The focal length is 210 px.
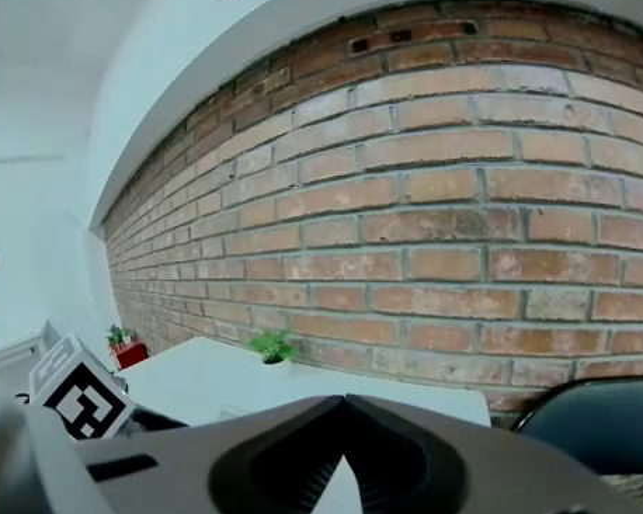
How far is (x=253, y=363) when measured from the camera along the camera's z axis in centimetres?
45.3

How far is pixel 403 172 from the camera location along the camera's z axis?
0.302 meters

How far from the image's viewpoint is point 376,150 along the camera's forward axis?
319 mm

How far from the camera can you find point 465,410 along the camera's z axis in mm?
221

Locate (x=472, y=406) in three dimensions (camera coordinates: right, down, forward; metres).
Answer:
(0.227, 0.221, 0.223)

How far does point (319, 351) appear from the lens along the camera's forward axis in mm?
404

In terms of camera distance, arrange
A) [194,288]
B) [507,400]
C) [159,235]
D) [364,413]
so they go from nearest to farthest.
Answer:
[364,413], [507,400], [194,288], [159,235]

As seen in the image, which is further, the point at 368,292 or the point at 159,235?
the point at 159,235

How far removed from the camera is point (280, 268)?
0.433m

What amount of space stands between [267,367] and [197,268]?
0.399 metres

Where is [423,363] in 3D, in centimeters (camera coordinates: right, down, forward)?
(17.0, 17.5, 30.1)

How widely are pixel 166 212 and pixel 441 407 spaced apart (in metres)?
0.942

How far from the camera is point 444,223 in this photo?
27.8 cm

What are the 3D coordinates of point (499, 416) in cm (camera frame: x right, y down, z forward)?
(30.9, 27.0, 22.9)

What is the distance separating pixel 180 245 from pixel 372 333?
65.4 cm

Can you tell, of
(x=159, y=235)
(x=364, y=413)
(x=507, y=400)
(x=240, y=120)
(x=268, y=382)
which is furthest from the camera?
(x=159, y=235)

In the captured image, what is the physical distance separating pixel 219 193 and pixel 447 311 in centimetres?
55.8

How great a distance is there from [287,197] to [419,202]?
0.240 meters

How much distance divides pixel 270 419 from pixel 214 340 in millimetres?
647

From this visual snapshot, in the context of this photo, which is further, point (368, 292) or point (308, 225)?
point (308, 225)

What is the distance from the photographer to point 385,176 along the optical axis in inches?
12.47

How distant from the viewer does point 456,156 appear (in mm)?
261

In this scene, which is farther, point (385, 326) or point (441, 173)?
point (385, 326)
